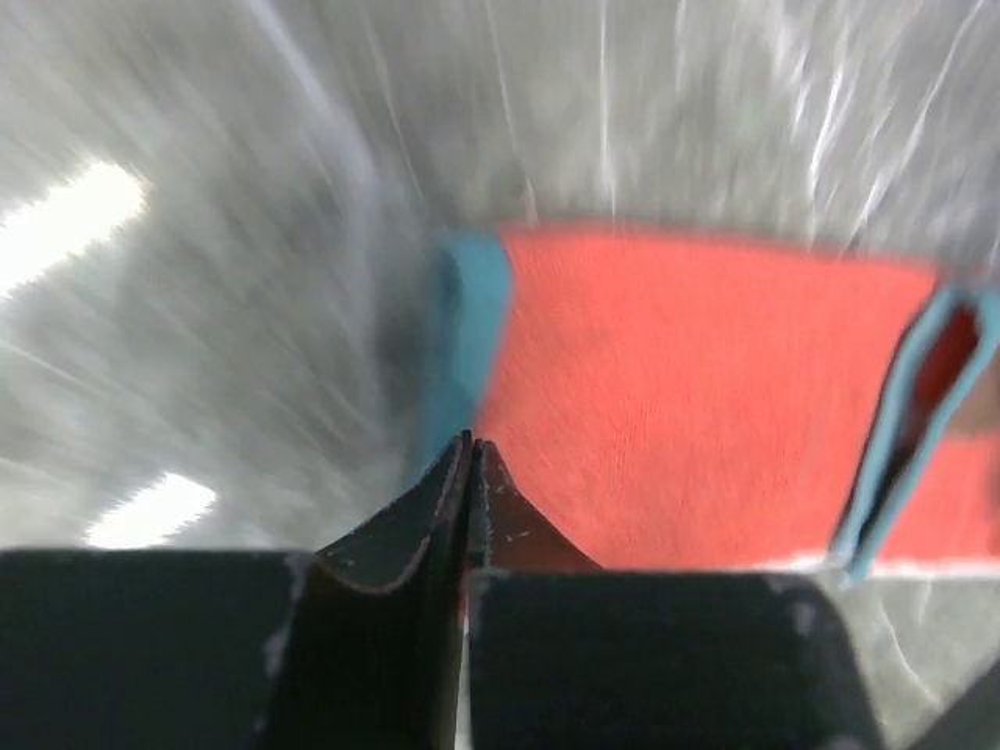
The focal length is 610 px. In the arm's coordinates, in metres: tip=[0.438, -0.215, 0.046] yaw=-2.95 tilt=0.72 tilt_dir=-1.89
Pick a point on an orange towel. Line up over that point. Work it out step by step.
Orange towel: pixel (682, 405)
Where the gripper would land: (444, 422)
Offset right in the image ≈ 0.082 m
Offset up in the image ≈ -0.004 m
Image right, in the arm's axes = (cos(yaw), sin(yaw)) = (cos(-2.95), sin(-2.95)) = (-0.982, -0.190)
Image up, in the arm's axes = (-sin(yaw), cos(yaw)) = (0.190, -0.982)
Move = offset right * image right + offset up * image up = 0.082 * (-0.982, -0.190) + (-0.004) * (0.190, -0.982) = (-0.081, -0.012) m
Goal = tip + move = (0.438, -0.215) + (-0.081, -0.012) = (0.357, -0.227) m
Distance to move = sqrt((-0.081)^2 + (-0.012)^2) = 0.082 m
Already lined up (within 0.02 m)? 0.082 >= 0.02, so no
